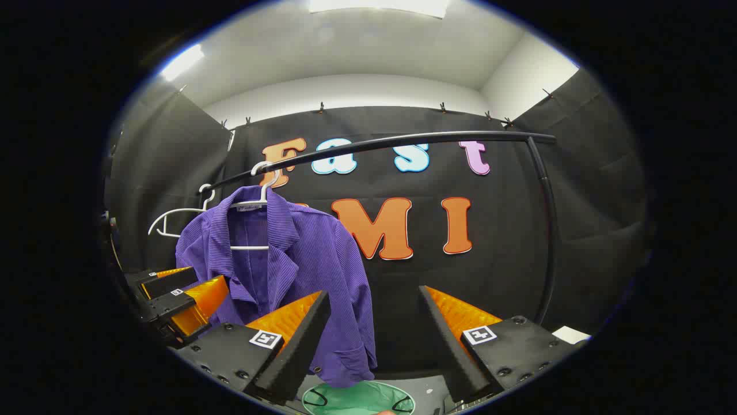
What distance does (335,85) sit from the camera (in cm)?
152.1

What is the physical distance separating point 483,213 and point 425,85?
5.844 ft

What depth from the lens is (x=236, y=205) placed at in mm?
314

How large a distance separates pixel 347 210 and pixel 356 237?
0.504ft

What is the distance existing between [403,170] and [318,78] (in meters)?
1.807

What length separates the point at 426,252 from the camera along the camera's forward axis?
868 millimetres

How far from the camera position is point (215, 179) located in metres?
0.883

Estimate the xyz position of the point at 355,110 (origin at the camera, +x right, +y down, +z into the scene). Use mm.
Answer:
(-95, -752, 1041)

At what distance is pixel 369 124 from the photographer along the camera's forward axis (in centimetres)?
100.2

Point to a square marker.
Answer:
[479,334]

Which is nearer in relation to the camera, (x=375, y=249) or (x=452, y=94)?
(x=375, y=249)

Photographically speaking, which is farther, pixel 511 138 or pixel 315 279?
pixel 315 279

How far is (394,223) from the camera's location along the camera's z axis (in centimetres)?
87.7

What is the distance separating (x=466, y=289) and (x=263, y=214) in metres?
1.016

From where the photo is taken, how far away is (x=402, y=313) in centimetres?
82.7

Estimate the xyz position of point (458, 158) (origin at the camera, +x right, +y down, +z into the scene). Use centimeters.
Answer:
(50.9, -34.5, 93.7)

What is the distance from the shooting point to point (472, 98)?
1571mm

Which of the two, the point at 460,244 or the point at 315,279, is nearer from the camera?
the point at 315,279
